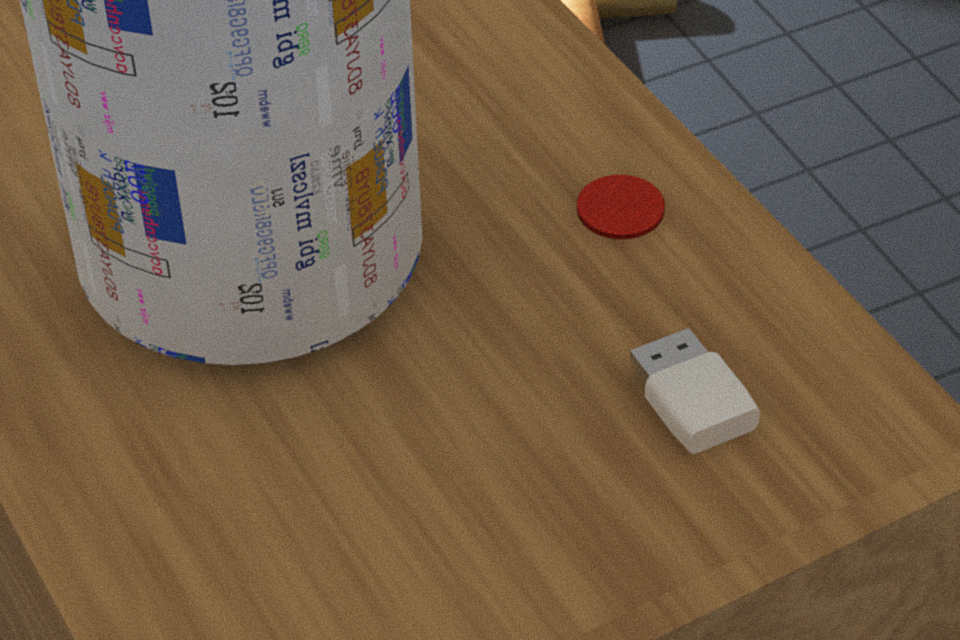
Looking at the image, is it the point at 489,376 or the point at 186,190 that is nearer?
the point at 186,190

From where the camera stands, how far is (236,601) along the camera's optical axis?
0.41 meters

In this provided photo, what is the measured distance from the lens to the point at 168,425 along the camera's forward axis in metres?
0.45

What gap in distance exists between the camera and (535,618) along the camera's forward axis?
0.41m

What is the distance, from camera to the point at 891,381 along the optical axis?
451 millimetres

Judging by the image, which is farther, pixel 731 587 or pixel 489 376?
pixel 489 376

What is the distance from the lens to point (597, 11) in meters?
1.14

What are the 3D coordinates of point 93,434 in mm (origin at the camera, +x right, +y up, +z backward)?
(-79, -23, -445)

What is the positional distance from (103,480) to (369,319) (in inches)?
2.55

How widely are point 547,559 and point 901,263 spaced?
64.5 centimetres

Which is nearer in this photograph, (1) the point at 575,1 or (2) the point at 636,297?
(2) the point at 636,297

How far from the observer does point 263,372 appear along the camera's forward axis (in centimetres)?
45.6

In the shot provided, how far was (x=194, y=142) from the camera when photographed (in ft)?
1.33

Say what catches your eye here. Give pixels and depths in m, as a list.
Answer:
- coin (620,207): 0.486 m

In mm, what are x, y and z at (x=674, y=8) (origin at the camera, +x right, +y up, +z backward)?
(103, 166, -1158)

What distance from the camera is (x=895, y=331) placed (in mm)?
1001

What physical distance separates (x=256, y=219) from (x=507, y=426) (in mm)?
68

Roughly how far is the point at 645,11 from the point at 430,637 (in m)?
0.79
